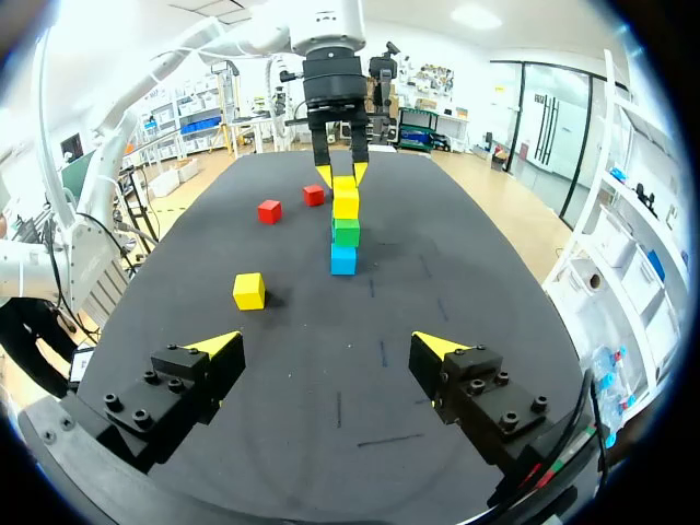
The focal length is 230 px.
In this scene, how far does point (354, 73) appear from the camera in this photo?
187 millimetres

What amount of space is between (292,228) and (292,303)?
158 millimetres

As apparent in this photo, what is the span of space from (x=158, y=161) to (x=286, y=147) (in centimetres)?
234.1

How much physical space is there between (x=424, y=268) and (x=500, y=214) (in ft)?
7.84

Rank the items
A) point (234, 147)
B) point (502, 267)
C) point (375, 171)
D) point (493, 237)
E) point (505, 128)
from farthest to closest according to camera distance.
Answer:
point (505, 128), point (234, 147), point (375, 171), point (493, 237), point (502, 267)

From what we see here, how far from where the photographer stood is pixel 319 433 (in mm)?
152

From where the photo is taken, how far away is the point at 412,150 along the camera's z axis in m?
3.55

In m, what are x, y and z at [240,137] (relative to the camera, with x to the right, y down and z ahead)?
(-1.695, -2.104, 3.485)

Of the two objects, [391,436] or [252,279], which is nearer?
[391,436]

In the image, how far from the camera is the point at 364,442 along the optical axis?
145 mm

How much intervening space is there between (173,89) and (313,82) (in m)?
5.16

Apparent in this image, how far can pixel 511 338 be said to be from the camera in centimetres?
20.9

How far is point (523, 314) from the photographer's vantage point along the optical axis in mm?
233

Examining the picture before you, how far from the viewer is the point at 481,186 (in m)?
2.51

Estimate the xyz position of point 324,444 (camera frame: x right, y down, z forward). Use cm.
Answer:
(-0.9, 15.7, 14.4)

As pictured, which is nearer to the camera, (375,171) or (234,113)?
(375,171)

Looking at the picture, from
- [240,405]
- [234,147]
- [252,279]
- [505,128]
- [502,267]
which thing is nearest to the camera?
[240,405]

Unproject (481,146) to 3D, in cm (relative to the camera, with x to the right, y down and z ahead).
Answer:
(306.4, -229.3, 373.7)

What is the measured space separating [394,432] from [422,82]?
470.8 centimetres

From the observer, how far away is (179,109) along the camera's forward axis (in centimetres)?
311.8

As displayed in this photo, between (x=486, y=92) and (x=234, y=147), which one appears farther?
(x=486, y=92)

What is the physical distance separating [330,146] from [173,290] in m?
3.78

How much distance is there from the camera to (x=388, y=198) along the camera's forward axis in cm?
46.7
